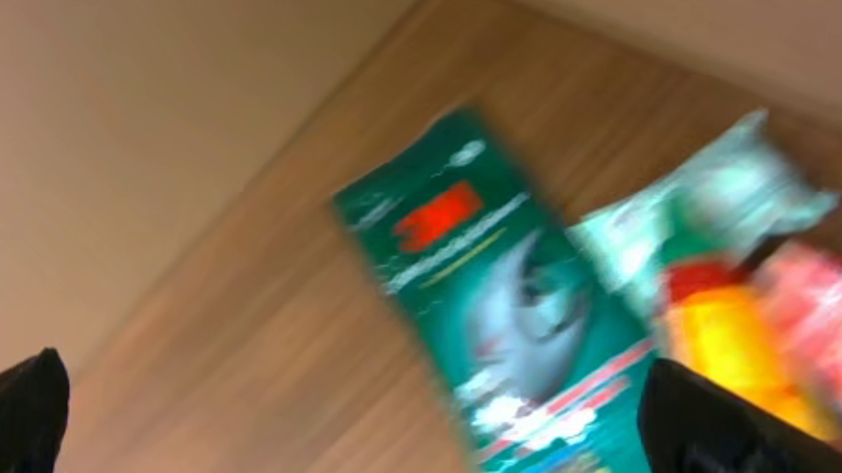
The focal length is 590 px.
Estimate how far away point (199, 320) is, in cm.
53.4
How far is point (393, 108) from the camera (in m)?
0.546
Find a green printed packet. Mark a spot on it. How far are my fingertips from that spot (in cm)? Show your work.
Where the fingertips would meet: at (352, 385), depth ~ 9.5 cm
Green printed packet: at (536, 340), depth ~ 37.7 cm
Forward = object depth - fingertip depth = 37.7 - 9.5 = 28.2 cm
Right of the fingertips ~ 11.6 cm
Down from the fingertips ~ 7.5 cm
Total distance = sqrt(forward**2 + right**2 + down**2) = sqrt(28.2**2 + 11.6**2 + 7.5**2) = 31.4 cm
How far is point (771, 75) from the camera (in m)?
0.388
